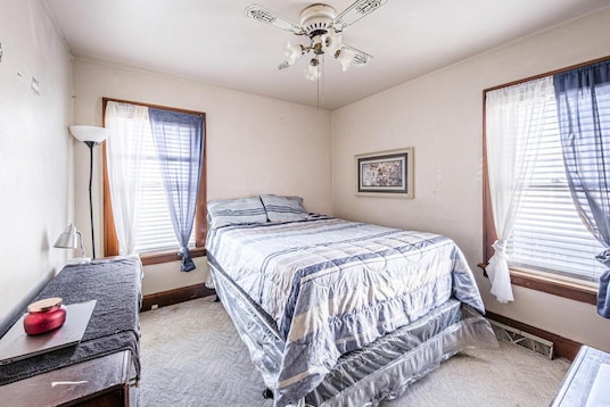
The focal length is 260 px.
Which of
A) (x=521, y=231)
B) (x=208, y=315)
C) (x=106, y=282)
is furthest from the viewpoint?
(x=208, y=315)

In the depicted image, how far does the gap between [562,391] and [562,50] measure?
2404 millimetres

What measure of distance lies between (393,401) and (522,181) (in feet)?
6.55

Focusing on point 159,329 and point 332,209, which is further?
point 332,209

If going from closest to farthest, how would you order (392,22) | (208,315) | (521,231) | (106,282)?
(106,282) → (392,22) → (521,231) → (208,315)

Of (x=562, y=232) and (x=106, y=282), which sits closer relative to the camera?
(x=106, y=282)

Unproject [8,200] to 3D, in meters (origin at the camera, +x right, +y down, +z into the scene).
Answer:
(-1.37, -0.02, 1.23)

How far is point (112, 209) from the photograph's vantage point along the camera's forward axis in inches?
108

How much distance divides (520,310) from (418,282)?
45.1 inches

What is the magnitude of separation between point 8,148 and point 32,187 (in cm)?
37

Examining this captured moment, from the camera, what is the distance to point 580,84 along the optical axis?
1.88m

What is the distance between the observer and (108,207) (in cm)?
274

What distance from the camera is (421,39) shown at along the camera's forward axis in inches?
85.6

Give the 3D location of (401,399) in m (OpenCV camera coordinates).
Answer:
(0.62, 1.25, 1.76)

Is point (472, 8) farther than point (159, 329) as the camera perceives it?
No

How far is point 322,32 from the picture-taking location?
5.98 feet

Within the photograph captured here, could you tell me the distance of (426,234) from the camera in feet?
7.80

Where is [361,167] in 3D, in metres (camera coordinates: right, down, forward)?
(0.83, -0.54, 3.83)

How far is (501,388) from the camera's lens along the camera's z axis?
72.1 inches

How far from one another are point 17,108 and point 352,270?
2.00 meters

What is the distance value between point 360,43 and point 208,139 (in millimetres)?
2044

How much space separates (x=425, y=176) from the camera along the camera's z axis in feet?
9.83

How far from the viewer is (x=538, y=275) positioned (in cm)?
221
